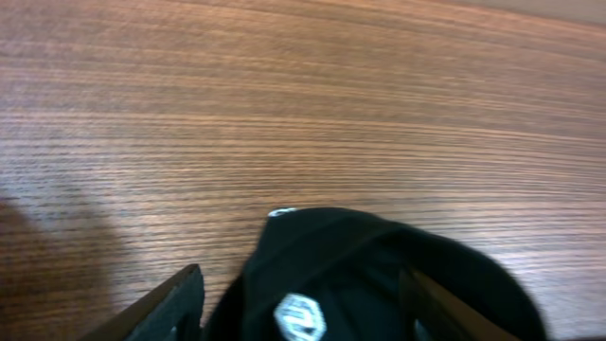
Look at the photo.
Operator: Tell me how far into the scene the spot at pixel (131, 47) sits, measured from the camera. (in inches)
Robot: 5.8 inches
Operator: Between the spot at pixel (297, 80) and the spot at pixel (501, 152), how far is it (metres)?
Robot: 0.123 metres
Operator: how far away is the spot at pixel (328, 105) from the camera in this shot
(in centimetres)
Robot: 16.0 centimetres
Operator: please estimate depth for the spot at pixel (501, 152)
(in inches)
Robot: 6.9 inches
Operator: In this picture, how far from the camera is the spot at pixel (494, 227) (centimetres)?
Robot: 15.8 centimetres
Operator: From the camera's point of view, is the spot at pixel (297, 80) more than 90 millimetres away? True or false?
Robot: True
